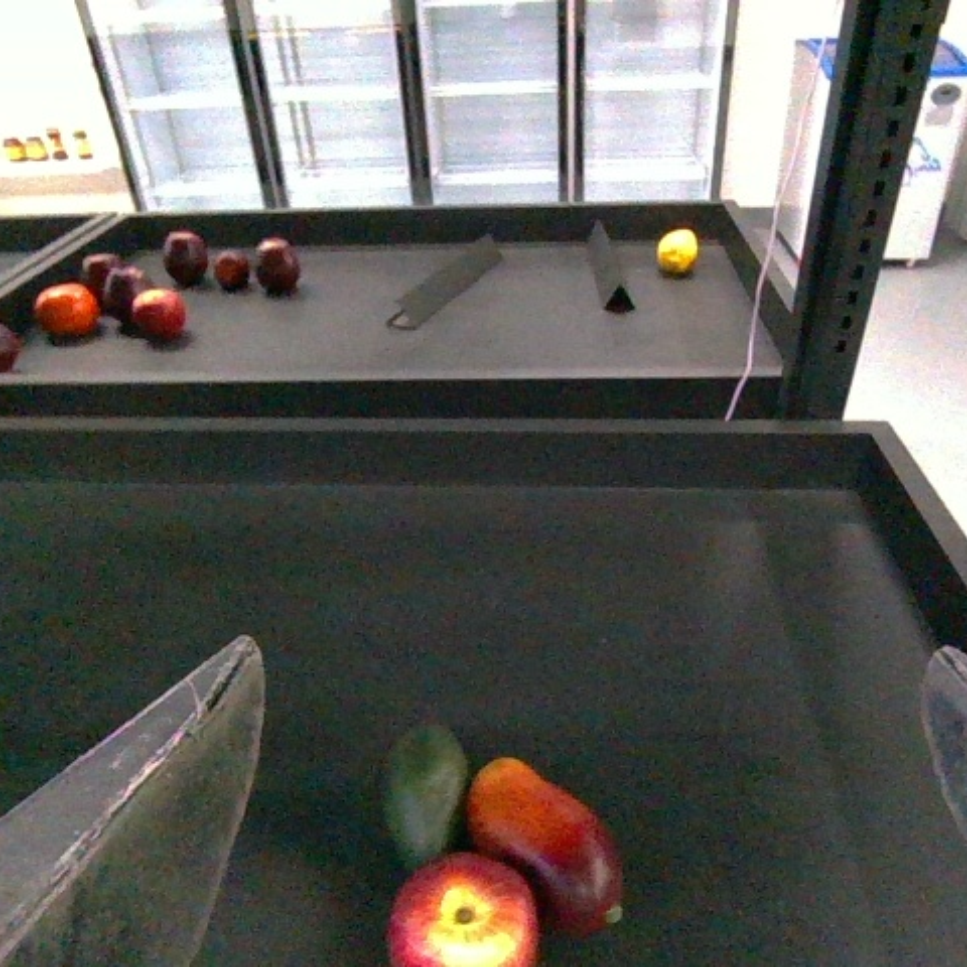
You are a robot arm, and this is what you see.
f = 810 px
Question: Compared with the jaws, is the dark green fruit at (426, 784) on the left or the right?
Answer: left

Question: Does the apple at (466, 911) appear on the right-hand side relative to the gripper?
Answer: nope

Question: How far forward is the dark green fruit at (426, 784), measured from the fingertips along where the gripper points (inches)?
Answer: around 10.4 in

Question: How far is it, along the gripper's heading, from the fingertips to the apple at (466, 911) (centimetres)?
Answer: around 17.2 cm

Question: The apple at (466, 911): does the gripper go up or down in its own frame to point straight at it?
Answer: down

